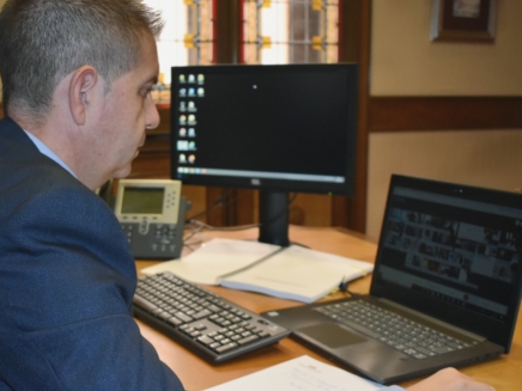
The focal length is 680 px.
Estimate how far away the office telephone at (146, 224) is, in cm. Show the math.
Opposite edges: (150, 179), (150, 259)
True span parallel to the image plane ≈ 22.1 cm
Span in pixels = 259 − 179 = 80 px
Distance = focal length × true span / span in pixels = 680 × 22.1 / 80 = 187.9 cm
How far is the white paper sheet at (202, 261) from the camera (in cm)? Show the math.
Opposite edges: (141, 272), (279, 247)
True span parallel to the image plane ≈ 36.7 cm
Span in pixels = √((279 − 141)² + (272 − 247)²) = 140 px
Distance = focal length × true span / span in pixels = 680 × 36.7 / 140 = 178.3 cm
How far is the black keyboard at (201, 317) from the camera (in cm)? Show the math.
Opposite edges: (138, 279), (273, 343)
True span parallel to the image plane ≈ 28.3 cm
Span in pixels = √((273 − 138)² + (343 − 279)²) = 149 px
Distance = focal length × true span / span in pixels = 680 × 28.3 / 149 = 129.2 cm
